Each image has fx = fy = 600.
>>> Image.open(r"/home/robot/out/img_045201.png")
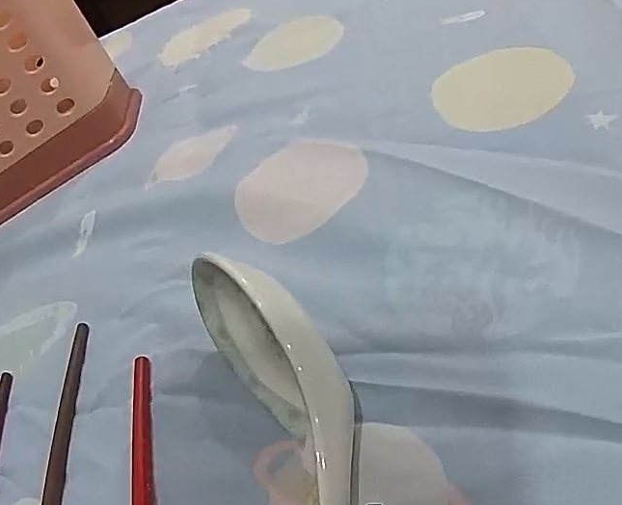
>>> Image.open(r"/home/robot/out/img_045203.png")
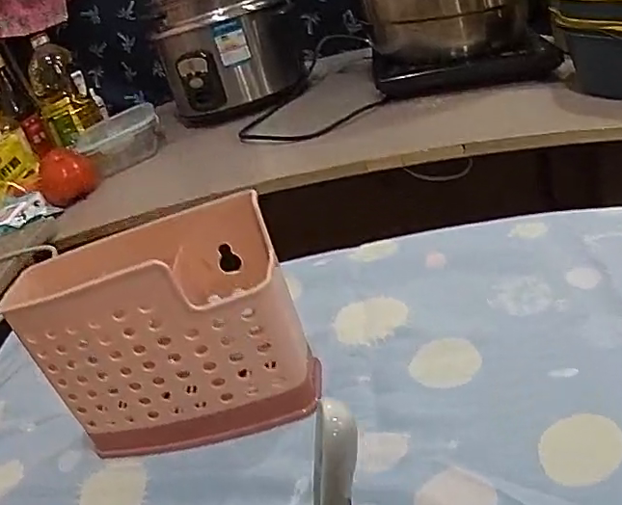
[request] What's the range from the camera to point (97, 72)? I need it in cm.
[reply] The depth is 132.3 centimeters.
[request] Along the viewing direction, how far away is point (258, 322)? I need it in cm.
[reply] Its depth is about 36.6 centimeters.
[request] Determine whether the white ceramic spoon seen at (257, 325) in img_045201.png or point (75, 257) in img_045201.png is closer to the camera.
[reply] It looks like the white ceramic spoon seen at (257, 325) in img_045201.png is nearer.
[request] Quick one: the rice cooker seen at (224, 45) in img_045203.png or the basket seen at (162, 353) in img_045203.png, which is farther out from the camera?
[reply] It would be the rice cooker.
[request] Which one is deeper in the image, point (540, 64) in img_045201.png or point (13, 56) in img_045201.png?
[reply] Probably point (13, 56) in img_045201.png.
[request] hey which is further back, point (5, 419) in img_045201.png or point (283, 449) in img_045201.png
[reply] Point (5, 419) in img_045201.png is further away.
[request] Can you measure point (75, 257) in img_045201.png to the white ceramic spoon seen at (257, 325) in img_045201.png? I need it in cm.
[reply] My estimate is 11.7 centimeters.
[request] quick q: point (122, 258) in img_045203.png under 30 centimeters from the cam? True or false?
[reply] False
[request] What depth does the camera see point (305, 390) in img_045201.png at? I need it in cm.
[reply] About 12.8 centimeters.
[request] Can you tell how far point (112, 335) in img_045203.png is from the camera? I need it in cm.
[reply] I'd say 36.3 centimeters.
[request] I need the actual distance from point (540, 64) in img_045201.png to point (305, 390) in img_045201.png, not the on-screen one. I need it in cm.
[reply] Best guess: 15.6 centimeters.
